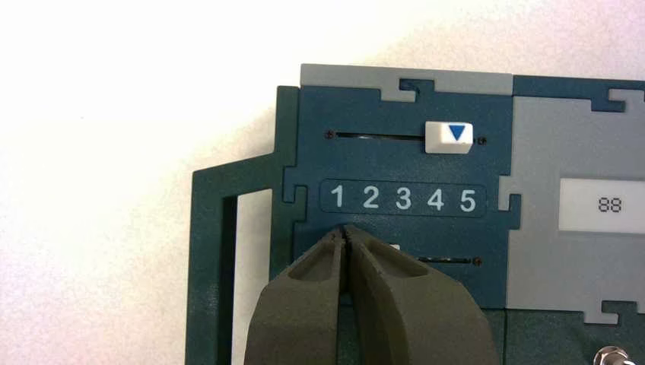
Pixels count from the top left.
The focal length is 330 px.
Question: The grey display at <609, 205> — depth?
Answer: 0.156 metres

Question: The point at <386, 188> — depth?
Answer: 0.153 metres

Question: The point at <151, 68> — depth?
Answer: 0.239 metres

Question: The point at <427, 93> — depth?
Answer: 0.155 metres

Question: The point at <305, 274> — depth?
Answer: 0.092 metres

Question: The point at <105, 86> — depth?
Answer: 0.238 metres

